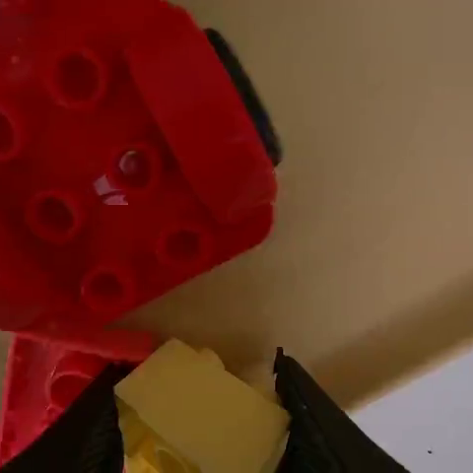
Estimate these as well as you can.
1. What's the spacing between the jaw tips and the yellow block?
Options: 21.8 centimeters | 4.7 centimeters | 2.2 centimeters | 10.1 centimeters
2.2 centimeters
